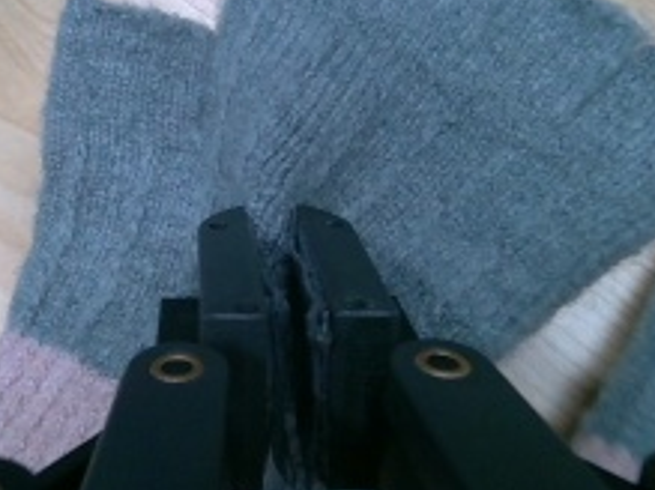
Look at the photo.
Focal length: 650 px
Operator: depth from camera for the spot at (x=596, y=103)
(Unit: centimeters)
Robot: approximately 17.6 centimetres
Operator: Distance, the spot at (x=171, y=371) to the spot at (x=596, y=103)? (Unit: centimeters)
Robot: approximately 14.7 centimetres
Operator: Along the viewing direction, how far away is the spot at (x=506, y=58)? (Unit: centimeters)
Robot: approximately 17.7 centimetres
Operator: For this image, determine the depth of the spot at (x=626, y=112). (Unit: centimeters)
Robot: approximately 17.6 centimetres
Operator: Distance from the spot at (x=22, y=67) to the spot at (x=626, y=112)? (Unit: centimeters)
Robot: approximately 16.2 centimetres
